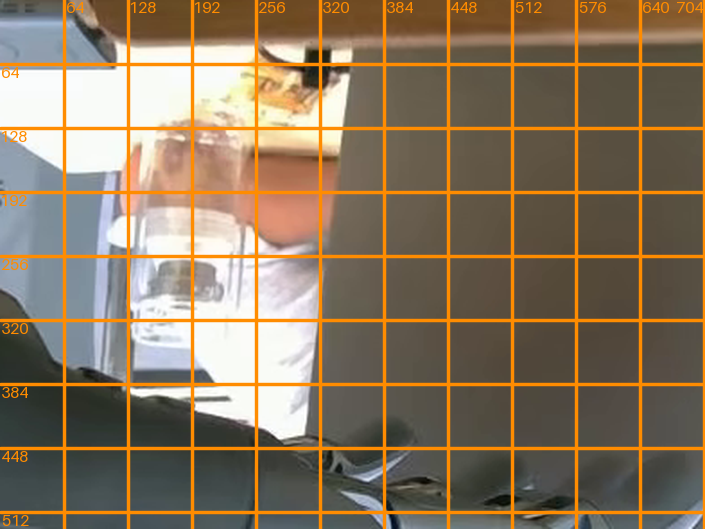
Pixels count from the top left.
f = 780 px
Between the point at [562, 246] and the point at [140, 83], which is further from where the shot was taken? the point at [140, 83]
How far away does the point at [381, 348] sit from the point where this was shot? 10.4in
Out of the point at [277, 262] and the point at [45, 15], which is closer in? the point at [45, 15]
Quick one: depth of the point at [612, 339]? 9.8in
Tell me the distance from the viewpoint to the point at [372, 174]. 11.8in
